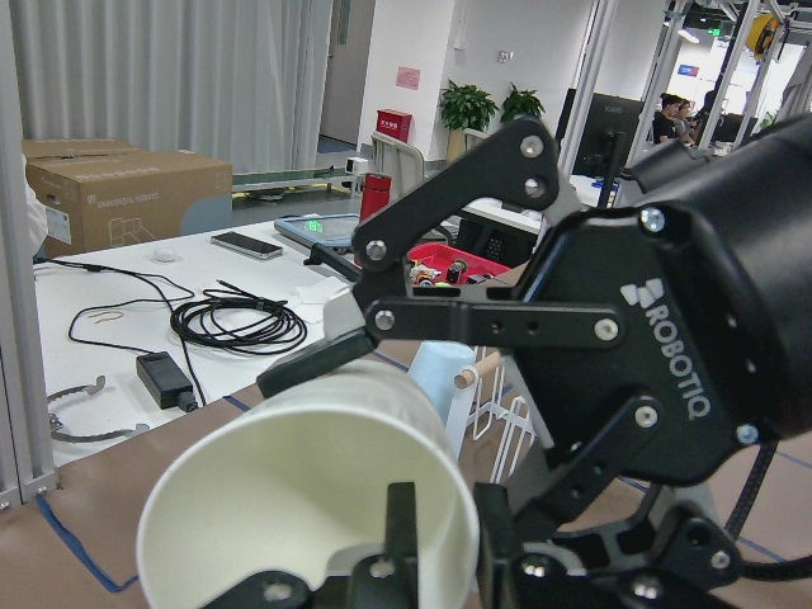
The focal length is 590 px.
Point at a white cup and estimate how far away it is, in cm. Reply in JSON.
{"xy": [283, 489], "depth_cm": 20.3}
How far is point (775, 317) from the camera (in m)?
0.130
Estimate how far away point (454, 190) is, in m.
0.153
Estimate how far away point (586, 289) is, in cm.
15.3
